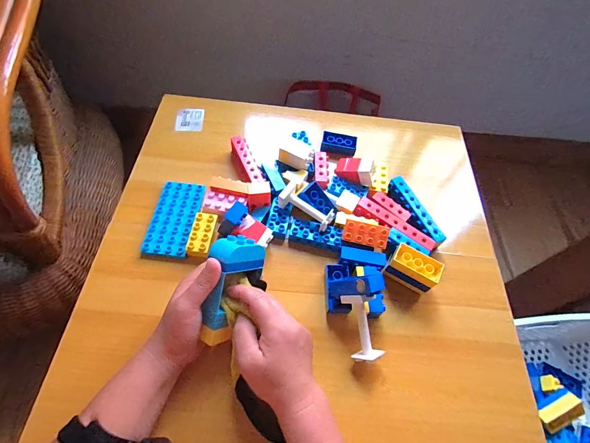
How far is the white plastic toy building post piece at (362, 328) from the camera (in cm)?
40.6
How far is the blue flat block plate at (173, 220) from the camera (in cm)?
49.4
